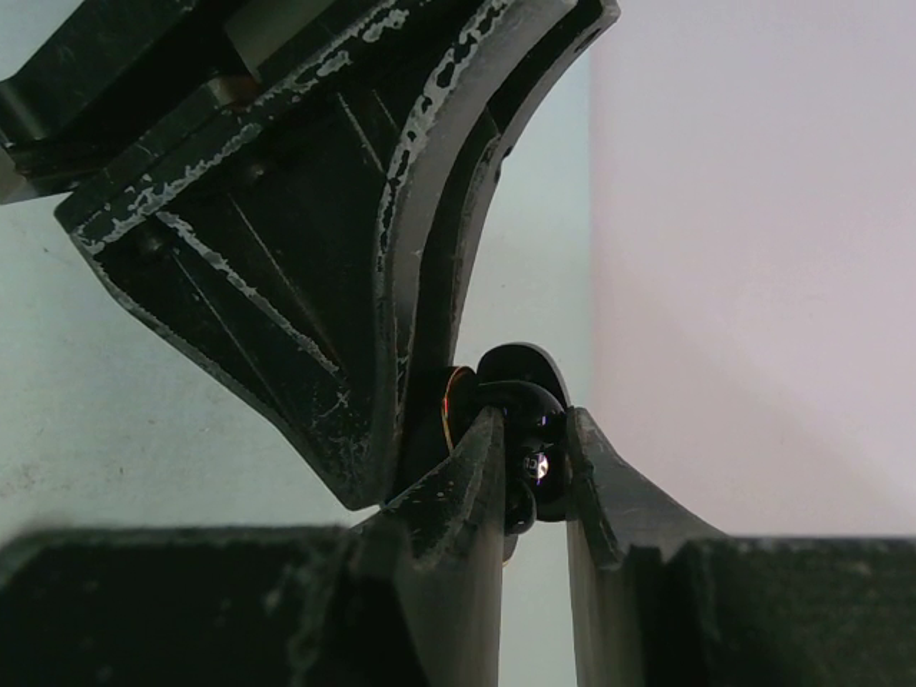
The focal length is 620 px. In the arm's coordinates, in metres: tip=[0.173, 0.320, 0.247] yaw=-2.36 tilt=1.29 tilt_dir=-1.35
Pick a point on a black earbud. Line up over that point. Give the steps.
Black earbud: at (540, 461)
Going straight down, the gripper lands at: (54, 406)
Offset right in the picture: about -0.006 m, ignoring height (the point only appears right of the landing spot because of the viewpoint)
Offset up in the picture: about -0.009 m
Picture right, in the arm's axes = (cos(yaw), sin(yaw)) = (cos(-2.36), sin(-2.36)) = (-0.710, -0.704)
Picture up, in the arm's axes = (-sin(yaw), cos(yaw)) = (0.704, -0.710)
Move = offset right * picture right + offset up * picture up = -0.006 * (-0.710, -0.704) + (-0.009) * (0.704, -0.710) = (-0.002, 0.011) m
New position = tip + move = (0.173, 0.320) + (-0.002, 0.011) = (0.171, 0.331) m
Distance to move = sqrt((-0.002)^2 + 0.011^2) = 0.011 m
Lined up before the move (within 0.02 m)? 0.011 < 0.02, so yes
